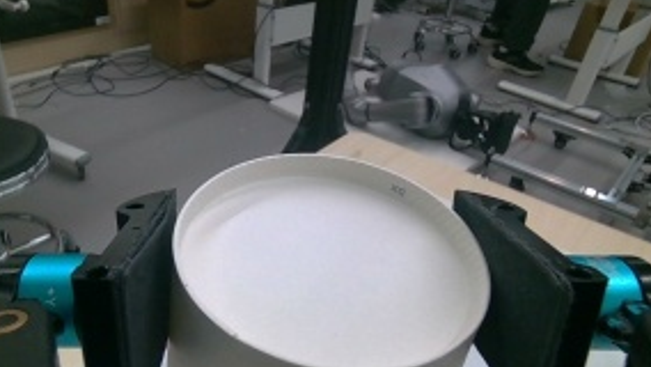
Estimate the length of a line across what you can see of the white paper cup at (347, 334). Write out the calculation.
Actual span ≈ 4.8 cm
Edge pixels: (172, 319), (469, 345)
Span in pixels = √((469 − 172)² + (345 − 319)²) = 298 px
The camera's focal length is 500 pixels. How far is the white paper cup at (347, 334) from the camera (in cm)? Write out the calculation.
Distance from the camera = focal length × actual span / span in pixels = 500 × 4.8 / 298 = 8.1 cm
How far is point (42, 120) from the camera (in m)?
1.96
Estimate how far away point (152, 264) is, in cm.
8.3
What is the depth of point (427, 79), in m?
1.91
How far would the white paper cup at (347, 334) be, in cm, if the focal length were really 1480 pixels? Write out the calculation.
Distance from the camera = focal length × actual span / span in pixels = 1480 × 4.8 / 298 = 23.8 cm
